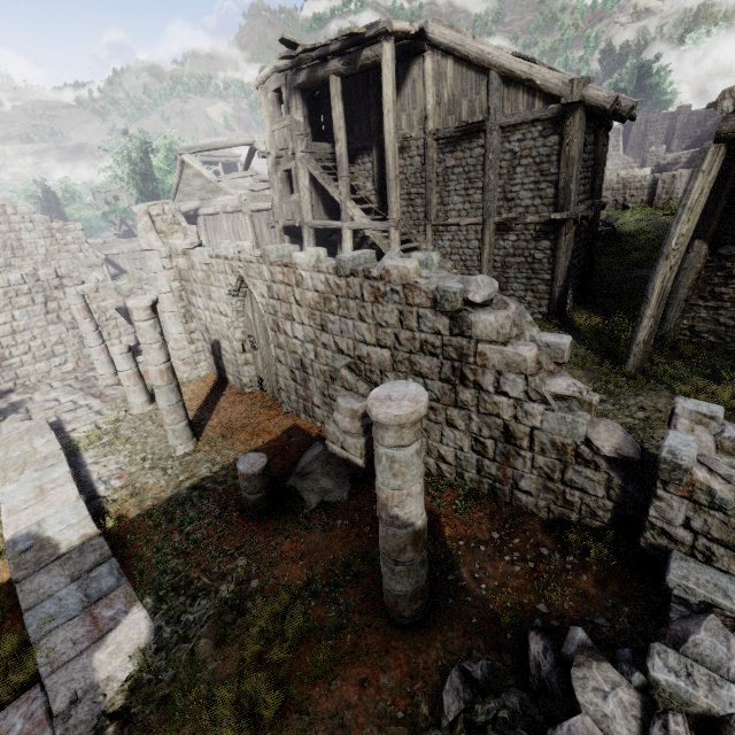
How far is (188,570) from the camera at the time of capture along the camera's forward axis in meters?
6.08

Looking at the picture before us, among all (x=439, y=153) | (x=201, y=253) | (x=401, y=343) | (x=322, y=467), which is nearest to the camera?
(x=401, y=343)

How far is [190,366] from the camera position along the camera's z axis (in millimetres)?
12984

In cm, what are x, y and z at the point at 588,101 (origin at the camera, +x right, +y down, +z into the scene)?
(604, -727, 1005)

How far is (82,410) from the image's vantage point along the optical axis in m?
12.0

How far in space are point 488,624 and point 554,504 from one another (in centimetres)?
210

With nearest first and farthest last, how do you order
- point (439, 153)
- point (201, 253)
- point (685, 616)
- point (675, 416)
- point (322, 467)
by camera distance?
point (685, 616) → point (675, 416) → point (322, 467) → point (201, 253) → point (439, 153)

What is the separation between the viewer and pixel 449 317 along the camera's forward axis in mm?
5602

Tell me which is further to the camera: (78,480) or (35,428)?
(35,428)

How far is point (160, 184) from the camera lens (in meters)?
31.6

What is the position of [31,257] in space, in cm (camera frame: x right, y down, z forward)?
(-1875, -612, 2052)

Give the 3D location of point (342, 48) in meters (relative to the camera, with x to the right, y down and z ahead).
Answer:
(-0.79, -10.24, 11.80)

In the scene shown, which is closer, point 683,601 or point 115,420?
point 683,601

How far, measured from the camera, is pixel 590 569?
483 cm

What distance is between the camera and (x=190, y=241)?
1111 cm

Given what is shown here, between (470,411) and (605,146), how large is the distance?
46.0 feet

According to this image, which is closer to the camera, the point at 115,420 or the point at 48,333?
the point at 115,420

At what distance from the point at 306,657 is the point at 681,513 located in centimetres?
473

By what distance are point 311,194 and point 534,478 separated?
46.6 ft

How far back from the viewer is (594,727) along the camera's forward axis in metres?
2.94

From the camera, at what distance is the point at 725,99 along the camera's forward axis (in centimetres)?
687

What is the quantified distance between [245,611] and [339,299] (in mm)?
5383

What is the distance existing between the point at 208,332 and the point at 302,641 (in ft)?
31.8
